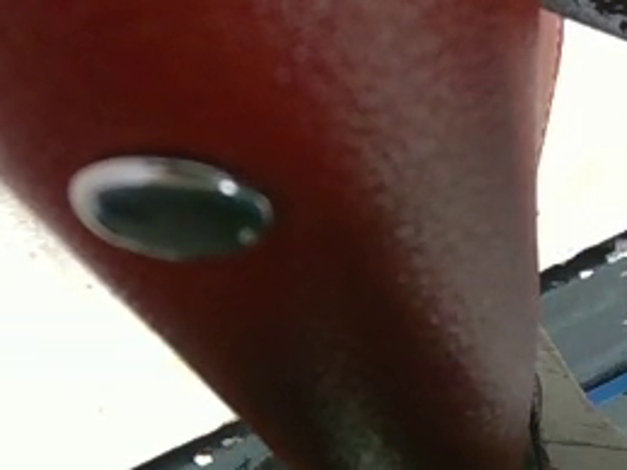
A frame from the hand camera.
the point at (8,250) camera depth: 14 centimetres.
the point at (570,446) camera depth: 10 centimetres.
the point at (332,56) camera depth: 4 centimetres.
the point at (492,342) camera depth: 7 centimetres.
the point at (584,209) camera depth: 19 centimetres.
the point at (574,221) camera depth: 19 centimetres.
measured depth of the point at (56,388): 17 centimetres.
